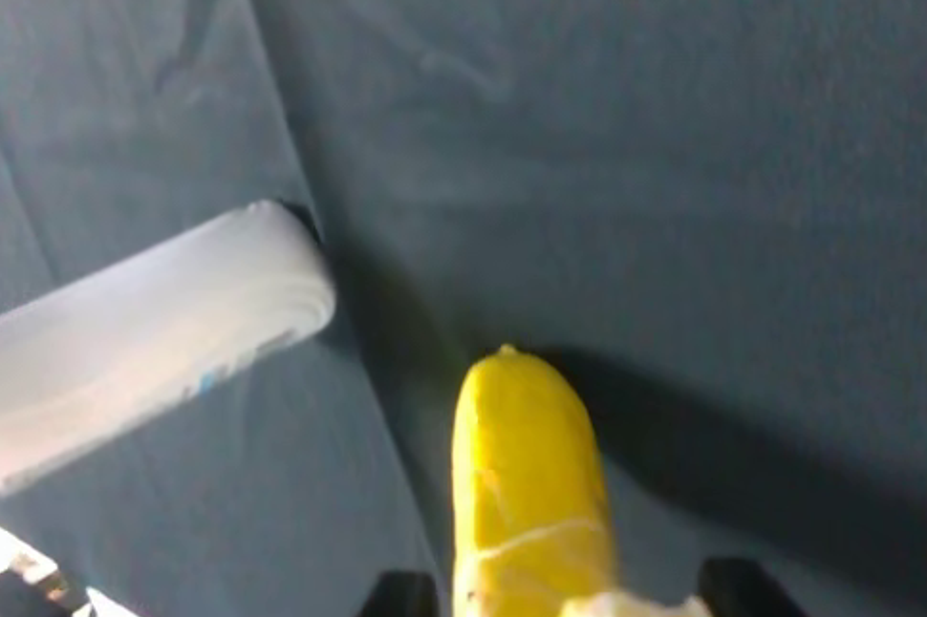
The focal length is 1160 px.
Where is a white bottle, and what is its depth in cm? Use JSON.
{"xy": [37, 384], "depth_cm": 25.0}
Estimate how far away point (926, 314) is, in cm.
18.5
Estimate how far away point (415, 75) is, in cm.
24.9
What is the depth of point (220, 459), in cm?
40.3
